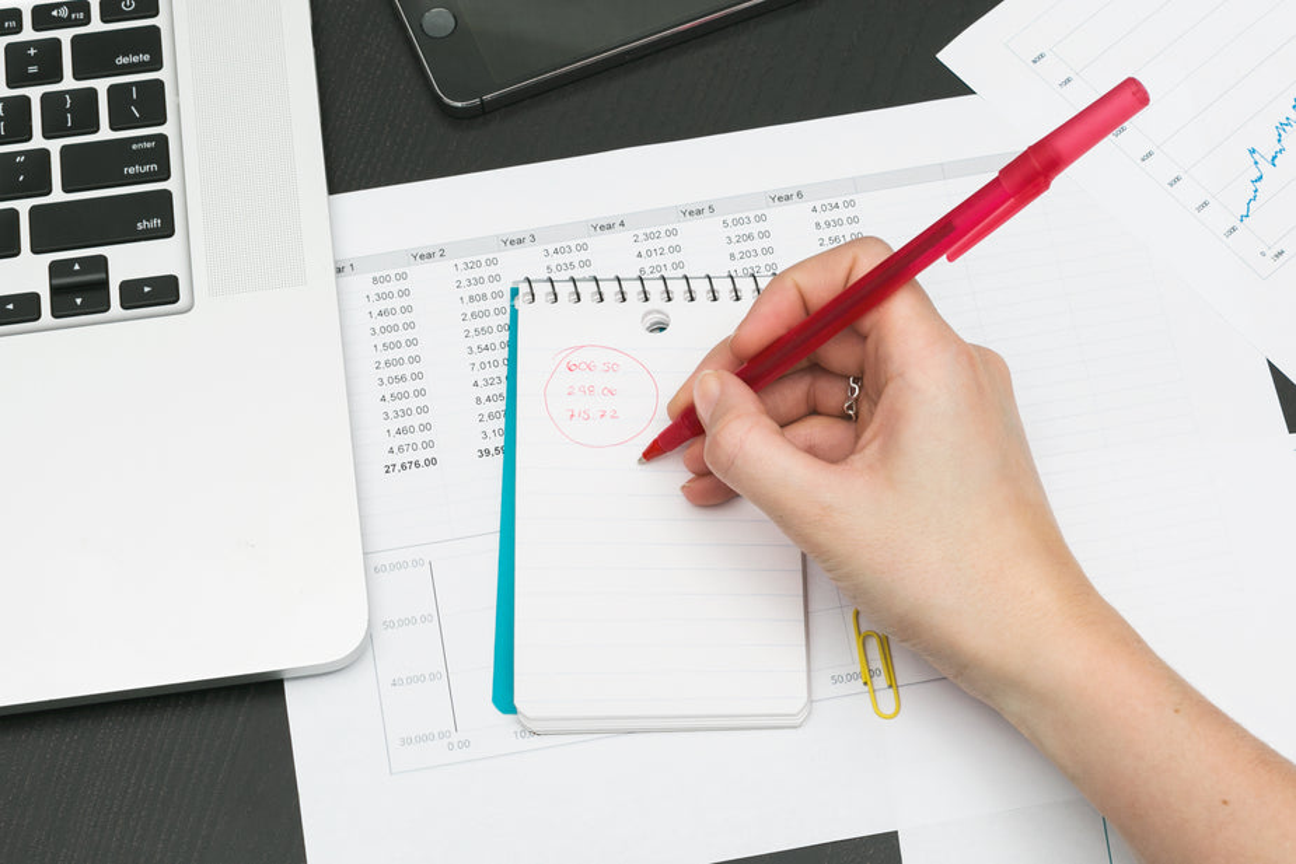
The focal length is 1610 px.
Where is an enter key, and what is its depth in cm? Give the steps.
Position in the image: (115, 163)
Edges: (62, 171), (170, 156)
Size in the image = √((170 − 62)² + (171 − 156)²) = 109 px
Actual size ≈ 3.1 cm
Distance from the camera = focal length × actual size / size in the image = 1610 × 3.1 / 109 = 45.8 cm
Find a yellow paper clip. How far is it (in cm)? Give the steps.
Position in the image: (884, 667)
Edges: (858, 609), (890, 719)
Size in the image = √((890 − 858)² + (719 − 609)²) = 115 px
Actual size ≈ 3.2 cm
Distance from the camera = focal length × actual size / size in the image = 1610 × 3.2 / 115 = 44.8 cm
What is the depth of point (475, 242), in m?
0.49
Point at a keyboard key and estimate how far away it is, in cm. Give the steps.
Position in the image: (101, 221)
Edges: (30, 230), (174, 212)
Size in the image = √((174 − 30)² + (230 − 212)²) = 145 px
Actual size ≈ 4.1 cm
Distance from the camera = focal length × actual size / size in the image = 1610 × 4.1 / 145 = 45.5 cm
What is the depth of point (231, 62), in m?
0.48
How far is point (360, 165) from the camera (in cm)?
50.1
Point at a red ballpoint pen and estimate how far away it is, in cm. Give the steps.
Position in the image: (931, 247)
Edges: (640, 461), (1145, 91)
Size in the image = √((1145 − 640)² + (461 − 91)²) = 626 px
Actual size ≈ 15.6 cm
Distance from the camera = focal length × actual size / size in the image = 1610 × 15.6 / 626 = 40.1 cm
